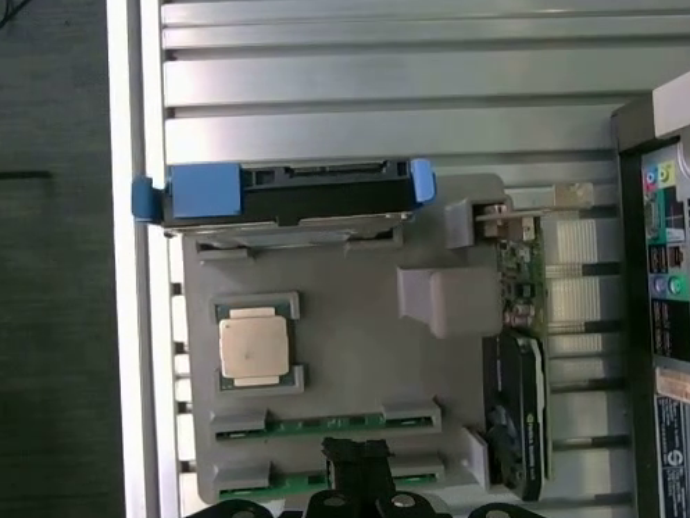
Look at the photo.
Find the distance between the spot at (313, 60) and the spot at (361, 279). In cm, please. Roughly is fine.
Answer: ~15 centimetres
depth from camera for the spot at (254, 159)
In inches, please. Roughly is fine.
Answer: ~15 inches
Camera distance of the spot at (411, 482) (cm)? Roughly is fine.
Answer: ~34 centimetres
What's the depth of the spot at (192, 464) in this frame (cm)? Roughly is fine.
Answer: ~37 centimetres
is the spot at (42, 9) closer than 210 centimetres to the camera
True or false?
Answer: true
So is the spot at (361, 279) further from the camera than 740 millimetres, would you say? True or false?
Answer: false
